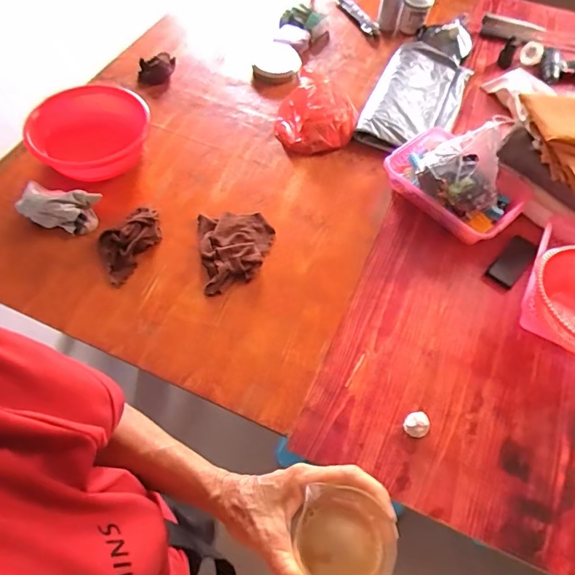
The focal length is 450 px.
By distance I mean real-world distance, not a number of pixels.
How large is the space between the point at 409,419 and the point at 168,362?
0.463 metres

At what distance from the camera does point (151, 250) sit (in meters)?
0.985

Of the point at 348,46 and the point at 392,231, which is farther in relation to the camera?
the point at 348,46

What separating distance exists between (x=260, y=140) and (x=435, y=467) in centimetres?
87.6

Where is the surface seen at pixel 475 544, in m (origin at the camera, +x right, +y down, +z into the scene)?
(0.590, 0.806, 1.416)

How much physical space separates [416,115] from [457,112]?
0.429ft

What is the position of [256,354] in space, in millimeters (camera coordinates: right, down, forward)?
(-60, 131, 882)

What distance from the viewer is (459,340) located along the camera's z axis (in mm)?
924

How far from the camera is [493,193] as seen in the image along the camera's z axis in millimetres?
1001

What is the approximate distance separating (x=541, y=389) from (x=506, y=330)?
0.130 m

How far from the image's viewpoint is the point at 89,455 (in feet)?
0.984

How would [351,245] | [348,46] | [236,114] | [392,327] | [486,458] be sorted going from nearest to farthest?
[486,458], [392,327], [351,245], [236,114], [348,46]

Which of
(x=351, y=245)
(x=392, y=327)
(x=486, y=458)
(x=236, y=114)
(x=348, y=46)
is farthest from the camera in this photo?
(x=348, y=46)

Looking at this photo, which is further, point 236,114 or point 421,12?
point 421,12

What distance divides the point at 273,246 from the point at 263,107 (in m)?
0.481

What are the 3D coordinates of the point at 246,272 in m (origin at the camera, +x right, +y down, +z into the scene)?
(-0.087, -0.032, 0.956)

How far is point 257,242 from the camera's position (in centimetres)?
100.3

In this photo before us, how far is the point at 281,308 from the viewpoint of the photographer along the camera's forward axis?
936 millimetres

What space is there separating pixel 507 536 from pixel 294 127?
0.998 meters

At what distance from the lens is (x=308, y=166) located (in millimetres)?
1146

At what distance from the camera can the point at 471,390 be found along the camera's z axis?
0.869 m

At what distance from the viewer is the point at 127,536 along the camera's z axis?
0.323m

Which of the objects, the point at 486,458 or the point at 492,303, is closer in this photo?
the point at 486,458
